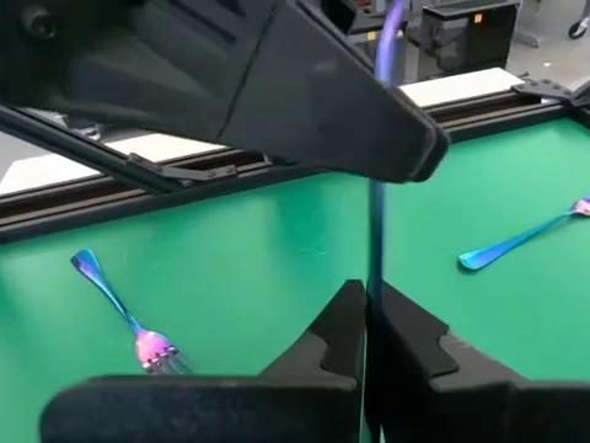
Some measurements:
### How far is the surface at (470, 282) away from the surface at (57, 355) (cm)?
32.9

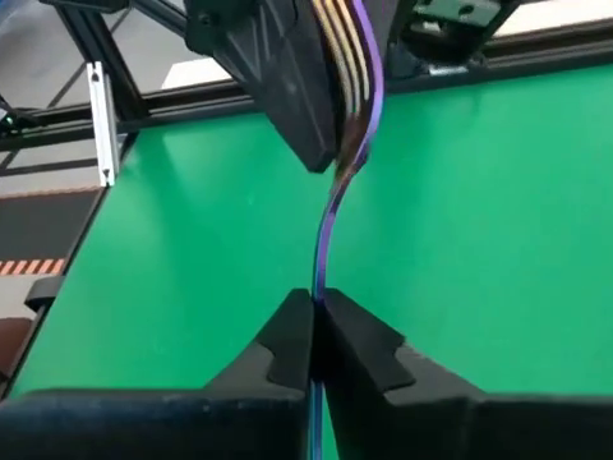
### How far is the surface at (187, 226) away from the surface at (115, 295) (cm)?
9.9

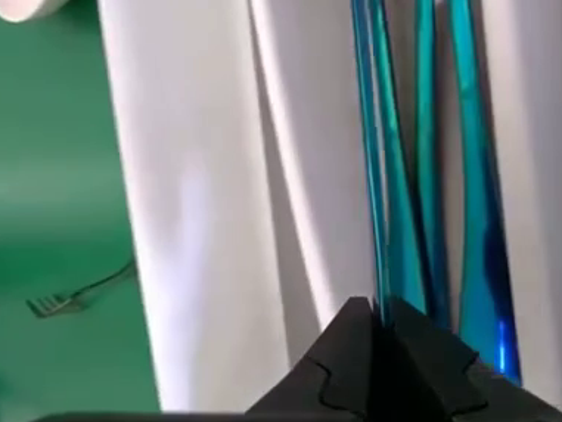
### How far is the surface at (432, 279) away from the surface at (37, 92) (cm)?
32.5

